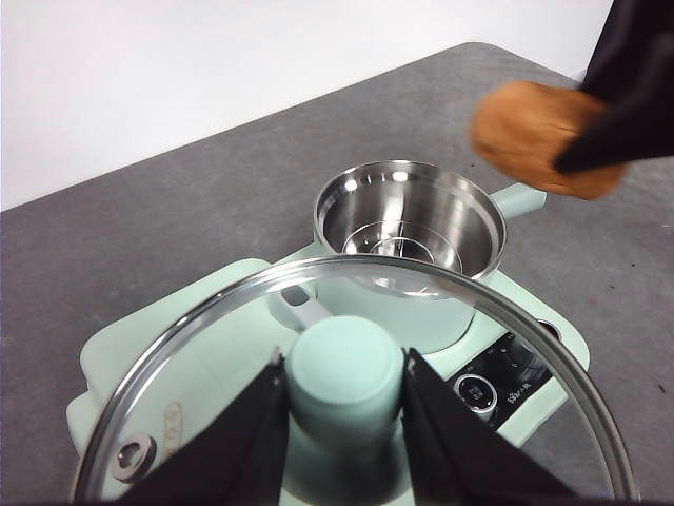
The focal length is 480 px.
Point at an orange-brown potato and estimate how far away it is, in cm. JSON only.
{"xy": [524, 121], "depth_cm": 20.4}
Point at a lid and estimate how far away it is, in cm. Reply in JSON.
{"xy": [511, 368], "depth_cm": 38.7}
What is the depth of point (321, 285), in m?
0.392
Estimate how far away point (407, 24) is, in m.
0.852
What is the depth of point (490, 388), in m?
0.356
